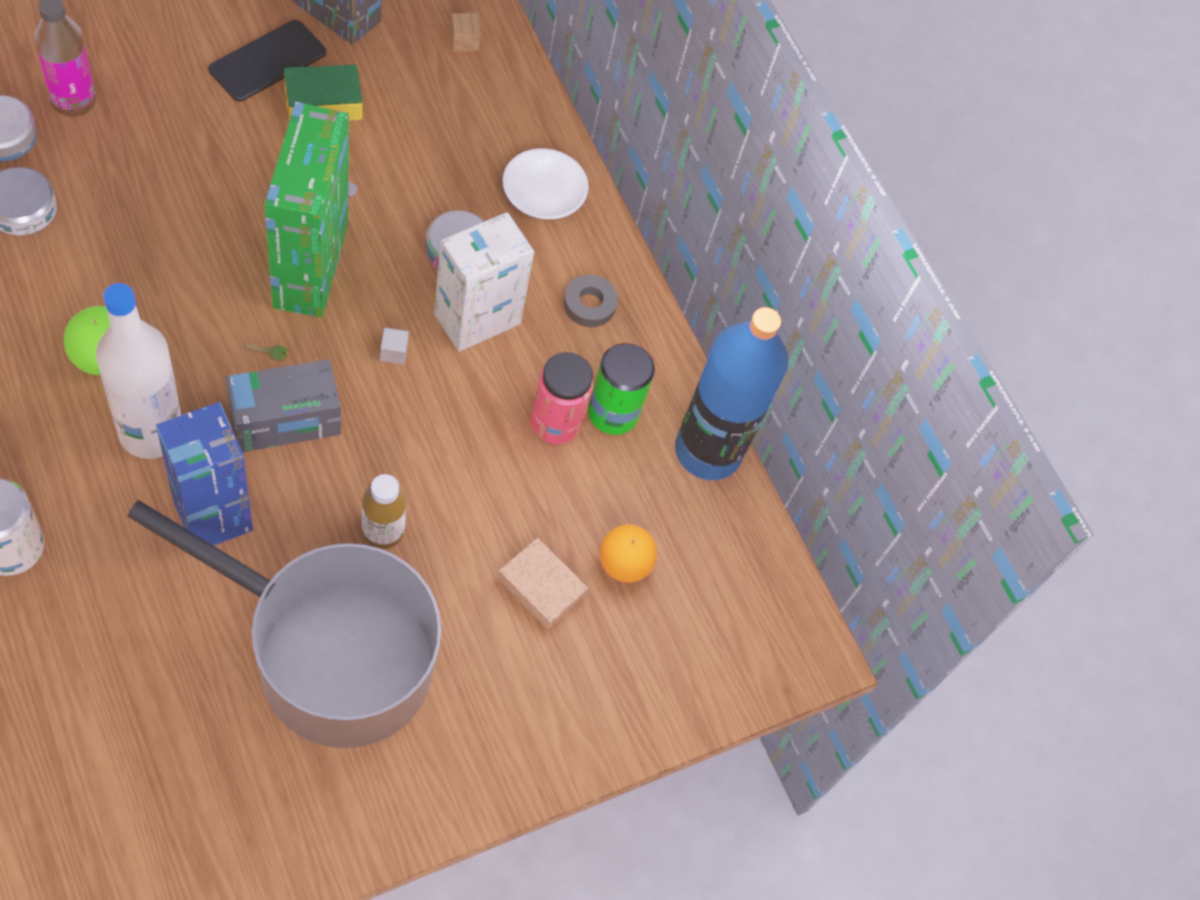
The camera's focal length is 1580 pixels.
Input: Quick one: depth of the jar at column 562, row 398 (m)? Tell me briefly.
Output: Its depth is about 1.86m.
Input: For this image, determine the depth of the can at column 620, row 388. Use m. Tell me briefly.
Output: The depth is 1.88m.
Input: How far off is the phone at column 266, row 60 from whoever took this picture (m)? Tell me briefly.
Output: The phone at column 266, row 60 sits about 2.16m away.
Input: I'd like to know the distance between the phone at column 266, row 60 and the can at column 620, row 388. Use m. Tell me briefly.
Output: About 0.72m, straight-line.
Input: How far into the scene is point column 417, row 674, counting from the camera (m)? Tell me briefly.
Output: Roughly 1.80m from the viewpoint.
